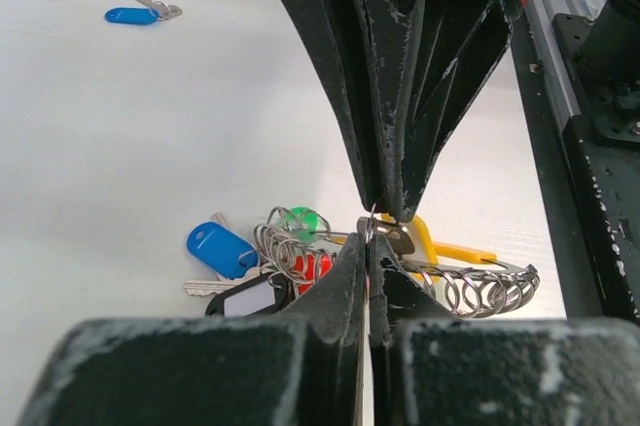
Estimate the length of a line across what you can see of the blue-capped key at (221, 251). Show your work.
Real size ~ 2.1 cm
Endpoints: (211, 267), (233, 234)
Size in the image = sqrt((233 - 211)**2 + (267 - 234)**2) = 40 px
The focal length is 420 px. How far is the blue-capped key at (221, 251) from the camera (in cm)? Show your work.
Distance = focal length * real size / size in the image = 420 * 2.1 / 40 = 22.1 cm
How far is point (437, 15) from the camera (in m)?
0.13
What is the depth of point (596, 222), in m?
0.29
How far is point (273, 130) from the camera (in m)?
0.31
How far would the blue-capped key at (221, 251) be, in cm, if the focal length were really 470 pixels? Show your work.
Distance = focal length * real size / size in the image = 470 * 2.1 / 40 = 24.7 cm
